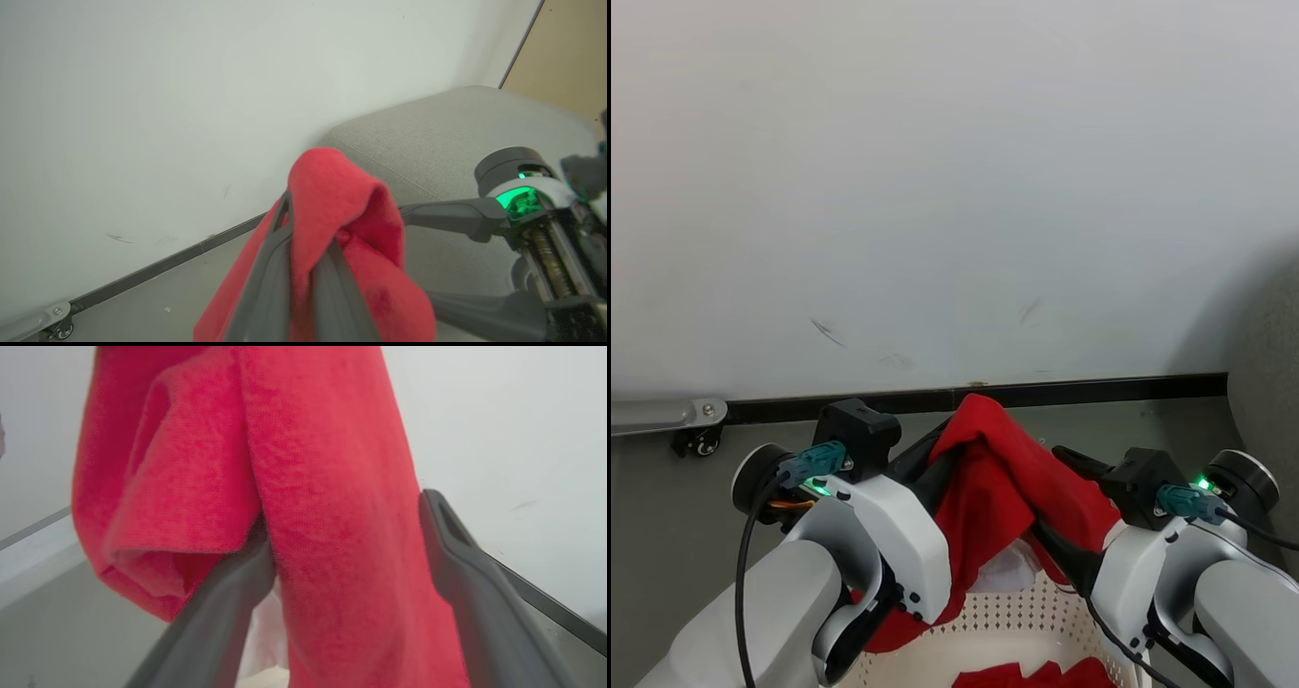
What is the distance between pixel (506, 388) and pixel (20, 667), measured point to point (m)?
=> 0.787
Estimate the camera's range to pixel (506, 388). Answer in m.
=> 0.437
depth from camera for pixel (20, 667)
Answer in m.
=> 0.508
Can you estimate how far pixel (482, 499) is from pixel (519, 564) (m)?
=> 0.127
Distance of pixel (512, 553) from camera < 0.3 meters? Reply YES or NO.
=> NO
